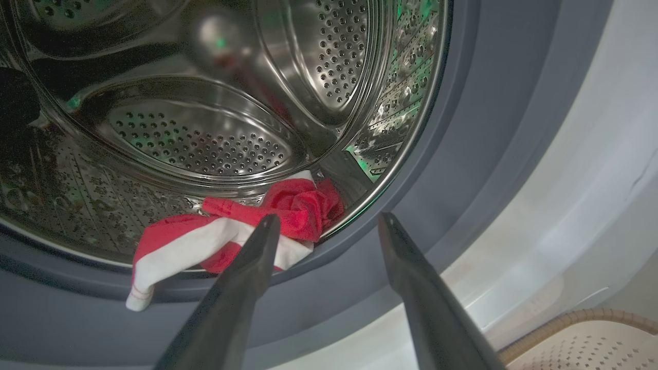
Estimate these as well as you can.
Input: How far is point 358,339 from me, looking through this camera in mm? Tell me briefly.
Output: 170 mm from the camera.
